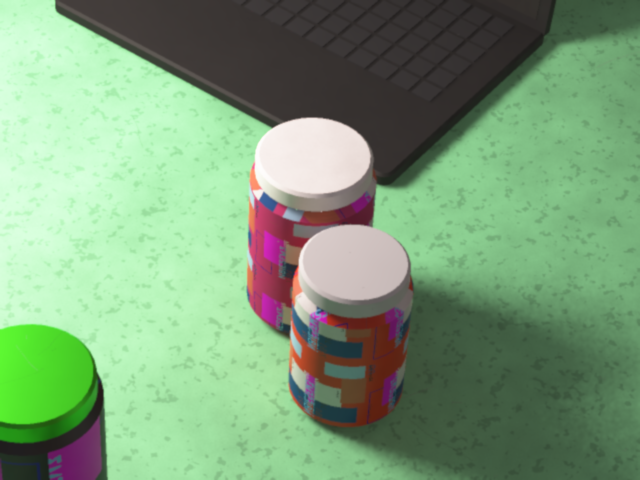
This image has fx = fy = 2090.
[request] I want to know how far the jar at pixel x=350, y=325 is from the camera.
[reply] Roughly 1.22 m.
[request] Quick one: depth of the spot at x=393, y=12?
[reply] 1.56 m.
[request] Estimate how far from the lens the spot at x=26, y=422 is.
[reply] About 1.10 m from the camera.
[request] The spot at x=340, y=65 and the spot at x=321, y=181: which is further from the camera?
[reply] Looks like the spot at x=340, y=65.
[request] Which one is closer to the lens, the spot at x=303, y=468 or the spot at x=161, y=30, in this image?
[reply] That's the spot at x=303, y=468.
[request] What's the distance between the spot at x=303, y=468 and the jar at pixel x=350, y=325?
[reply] ~0.10 m
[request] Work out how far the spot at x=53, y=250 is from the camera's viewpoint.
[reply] About 1.39 m from the camera.
